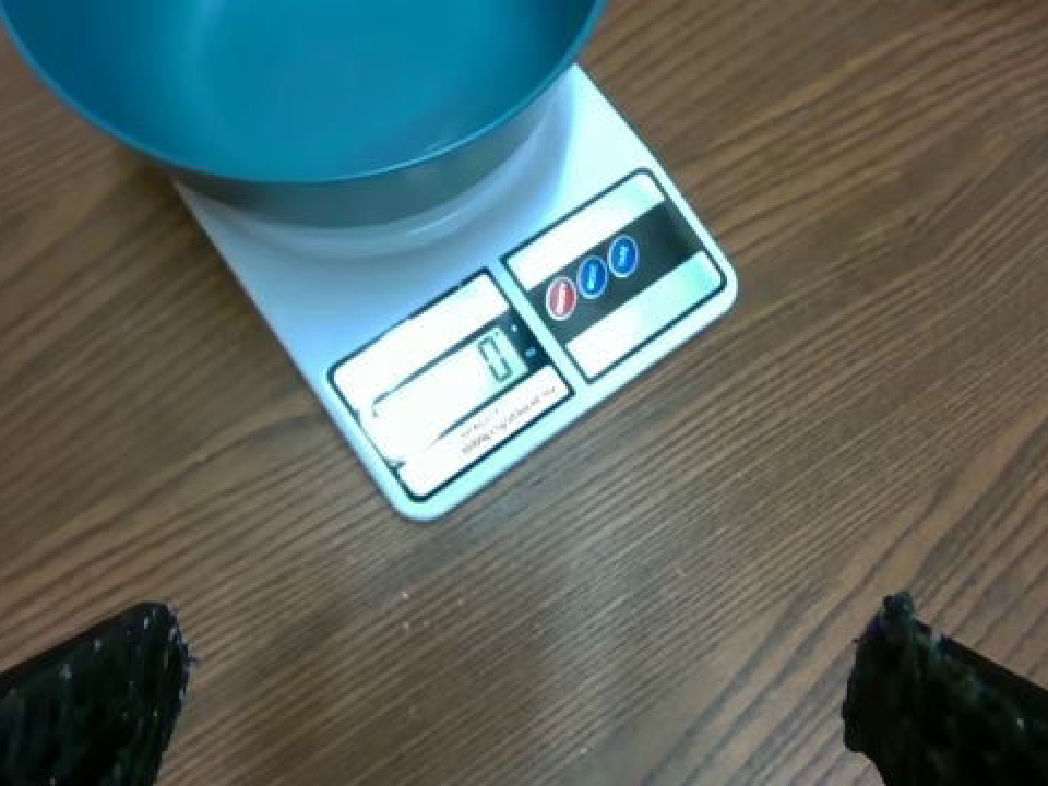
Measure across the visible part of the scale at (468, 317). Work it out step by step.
True span ~ 15.0 cm
Edges: (296, 361), (631, 132)
Apparent span = sqrt((631 - 296)**2 + (361 - 132)**2) = 406 px
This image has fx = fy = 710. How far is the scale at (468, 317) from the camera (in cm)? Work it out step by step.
Distance from the camera = focal length * true span / apparent span = 710 * 15.0 / 406 = 26.2 cm
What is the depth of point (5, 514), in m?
0.24
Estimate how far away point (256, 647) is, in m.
0.24
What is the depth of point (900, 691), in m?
0.09
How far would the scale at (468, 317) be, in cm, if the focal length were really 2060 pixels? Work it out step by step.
Distance from the camera = focal length * true span / apparent span = 2060 * 15.0 / 406 = 76.1 cm
